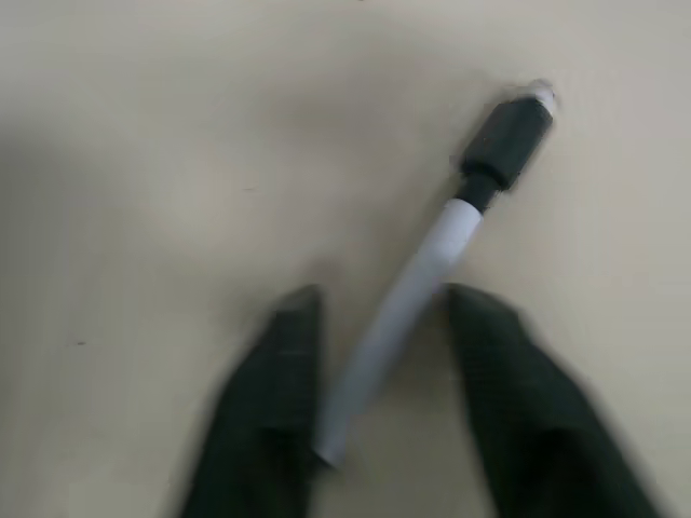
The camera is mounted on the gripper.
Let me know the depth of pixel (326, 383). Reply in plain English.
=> I'd estimate 0.095 m.
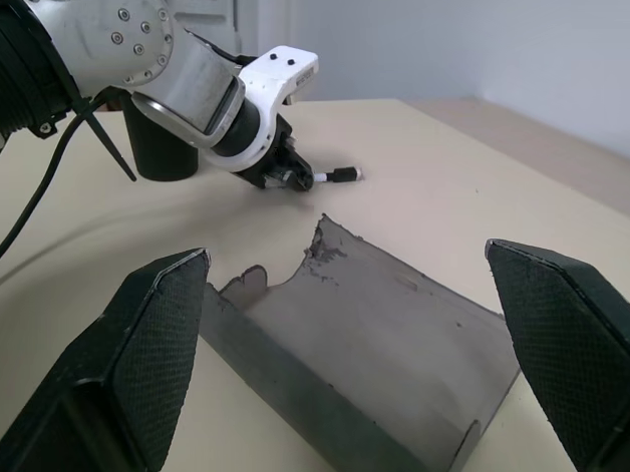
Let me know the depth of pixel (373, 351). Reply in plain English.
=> I'd estimate 0.231 m.
